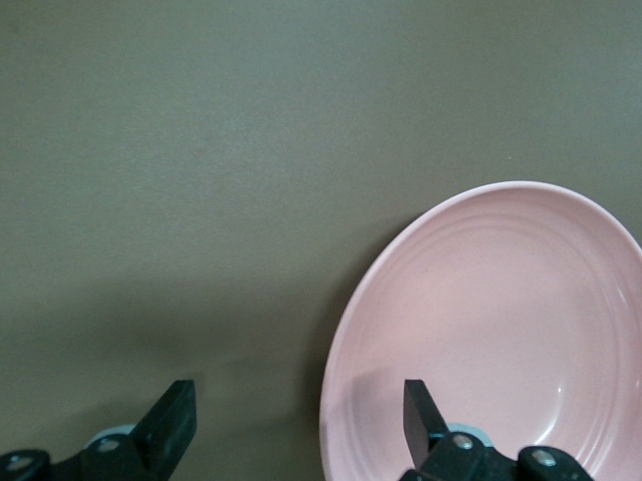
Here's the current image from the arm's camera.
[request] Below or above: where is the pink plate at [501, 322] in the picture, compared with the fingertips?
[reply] Above
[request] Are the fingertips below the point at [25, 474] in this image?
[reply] No
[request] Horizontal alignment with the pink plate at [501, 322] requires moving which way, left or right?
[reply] Right
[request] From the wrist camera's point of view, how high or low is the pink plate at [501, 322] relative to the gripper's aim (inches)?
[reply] Up: 0.7 inches
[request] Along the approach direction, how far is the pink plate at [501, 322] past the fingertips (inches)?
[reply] About 1.6 inches
